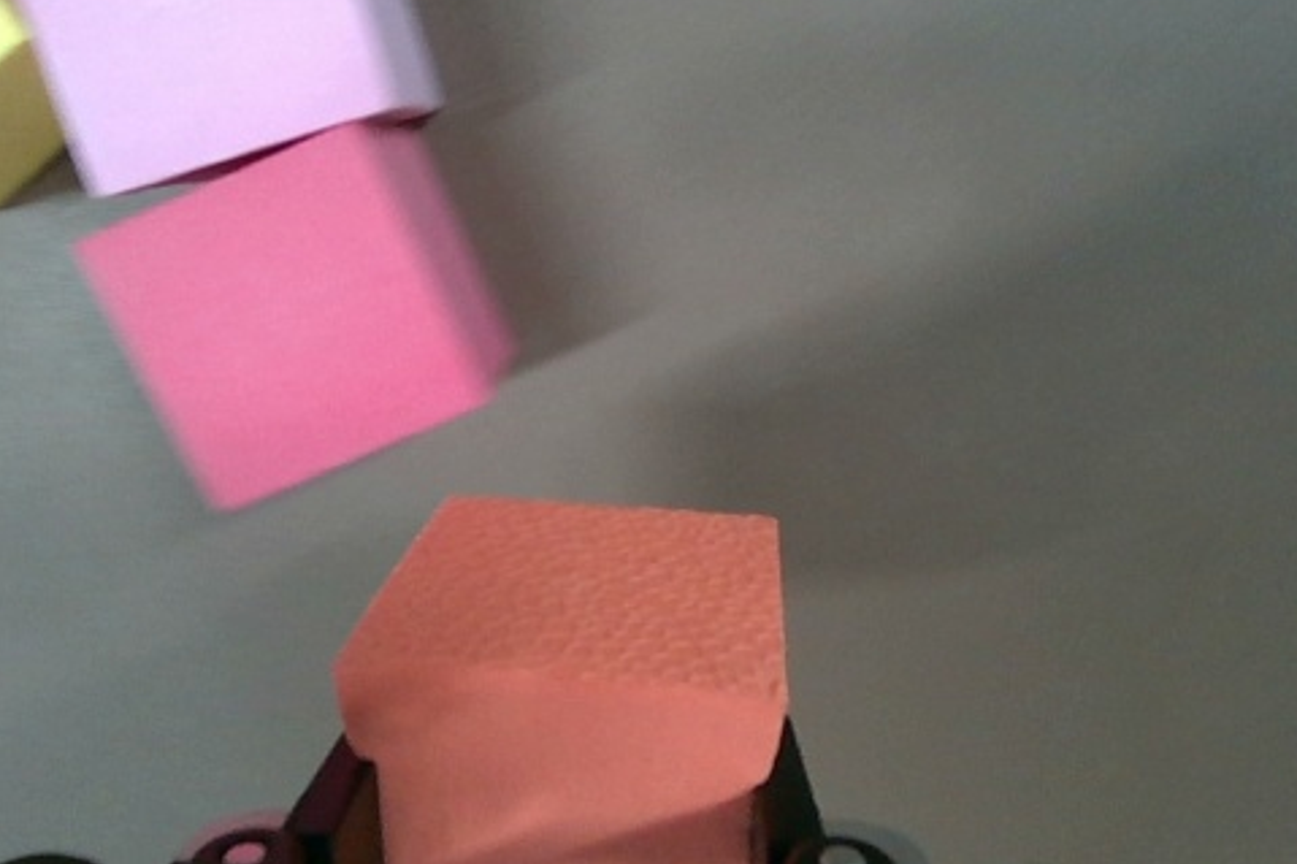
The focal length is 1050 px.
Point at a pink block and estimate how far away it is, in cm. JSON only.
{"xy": [307, 320], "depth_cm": 20.2}
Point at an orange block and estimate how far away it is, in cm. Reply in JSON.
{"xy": [564, 667], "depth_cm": 13.1}
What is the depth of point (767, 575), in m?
0.156
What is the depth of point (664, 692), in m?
0.128
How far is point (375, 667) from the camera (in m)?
0.132
